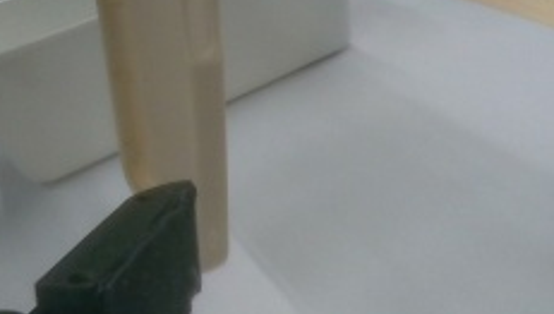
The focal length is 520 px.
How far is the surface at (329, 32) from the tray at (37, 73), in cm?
Looks like 20.3 cm.
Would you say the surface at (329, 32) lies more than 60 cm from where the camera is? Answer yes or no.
No
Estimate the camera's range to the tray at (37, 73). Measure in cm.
Approximately 32.0 cm.
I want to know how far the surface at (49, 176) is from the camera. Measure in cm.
Somewhere near 35.5 cm.
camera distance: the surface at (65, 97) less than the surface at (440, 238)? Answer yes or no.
No
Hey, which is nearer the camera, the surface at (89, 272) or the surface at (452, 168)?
The surface at (89, 272).
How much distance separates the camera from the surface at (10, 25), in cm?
38.5 cm from the camera.
